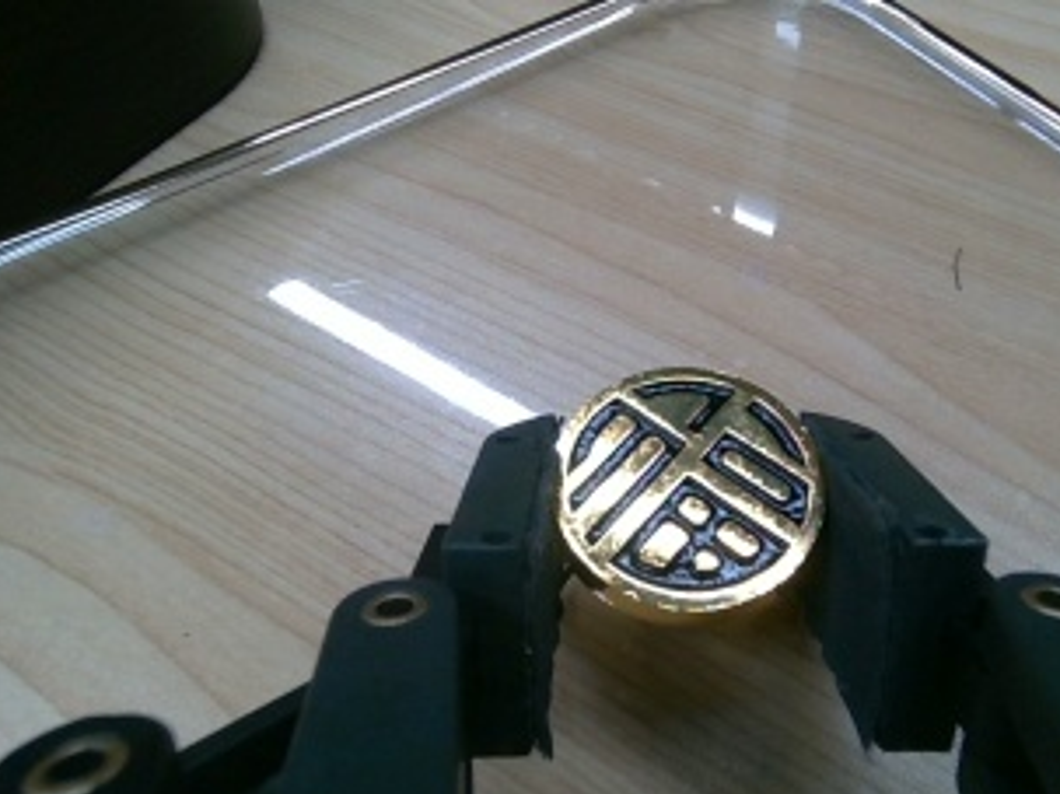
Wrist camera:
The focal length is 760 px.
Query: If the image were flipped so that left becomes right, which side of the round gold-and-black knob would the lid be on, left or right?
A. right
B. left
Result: B. left
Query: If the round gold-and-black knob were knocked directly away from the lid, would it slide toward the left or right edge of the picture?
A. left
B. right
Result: A. left
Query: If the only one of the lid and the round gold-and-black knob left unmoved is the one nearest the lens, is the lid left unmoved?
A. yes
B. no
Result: B. no
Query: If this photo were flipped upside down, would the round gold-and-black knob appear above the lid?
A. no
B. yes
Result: B. yes
